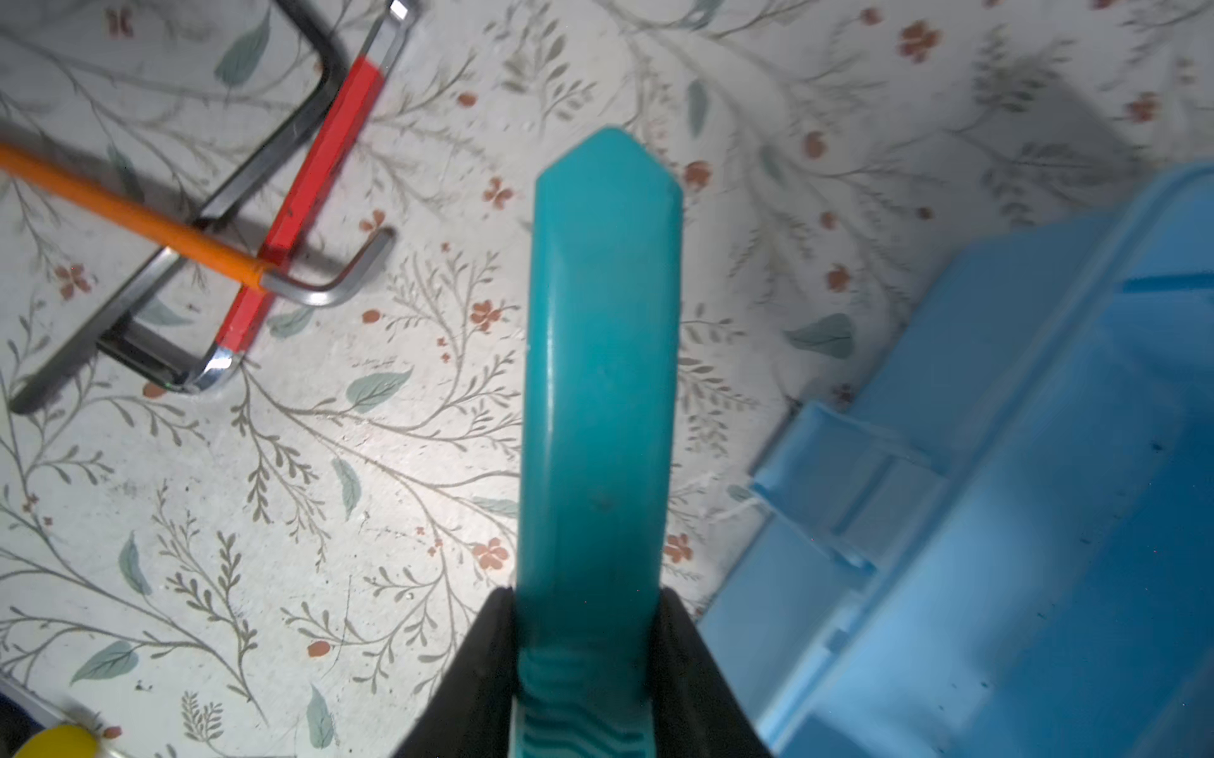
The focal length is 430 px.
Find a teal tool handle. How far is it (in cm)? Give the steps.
Location: (609, 198)
Opposite edges: (522, 439), (671, 447)
Apparent size = √((671 - 522)² + (447 - 439)²) = 149 px
Physical size ≈ 2.7 cm
Depth = focal length · physical size / apparent size = 430 · 2.7 / 149 = 7.8 cm
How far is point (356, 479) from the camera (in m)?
0.195
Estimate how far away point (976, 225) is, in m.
0.193
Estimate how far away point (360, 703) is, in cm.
20.3
